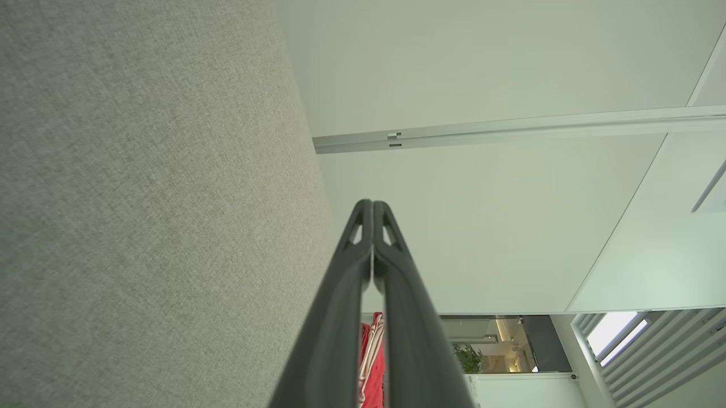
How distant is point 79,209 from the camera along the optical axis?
0.364ft

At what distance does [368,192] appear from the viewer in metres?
0.882

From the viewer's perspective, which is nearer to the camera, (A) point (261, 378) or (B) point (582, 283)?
(A) point (261, 378)

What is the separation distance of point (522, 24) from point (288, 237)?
0.625m

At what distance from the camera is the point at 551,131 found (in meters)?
0.701

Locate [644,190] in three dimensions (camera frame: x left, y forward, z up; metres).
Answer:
(-0.820, 0.775, 0.011)

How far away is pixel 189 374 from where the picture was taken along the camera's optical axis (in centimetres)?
16.4

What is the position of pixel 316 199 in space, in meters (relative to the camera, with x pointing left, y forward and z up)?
(0.065, 0.396, -0.008)

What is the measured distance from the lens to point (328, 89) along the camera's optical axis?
679mm

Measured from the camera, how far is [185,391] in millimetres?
161

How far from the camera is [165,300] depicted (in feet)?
0.492

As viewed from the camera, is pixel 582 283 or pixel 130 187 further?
pixel 582 283

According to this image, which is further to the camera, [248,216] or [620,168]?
[620,168]

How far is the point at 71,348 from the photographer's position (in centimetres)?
10.7

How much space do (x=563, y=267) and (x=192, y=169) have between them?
3.961 ft

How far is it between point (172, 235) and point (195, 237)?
0.017 metres

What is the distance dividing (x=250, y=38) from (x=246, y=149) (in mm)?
99

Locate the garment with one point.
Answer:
(371,362)
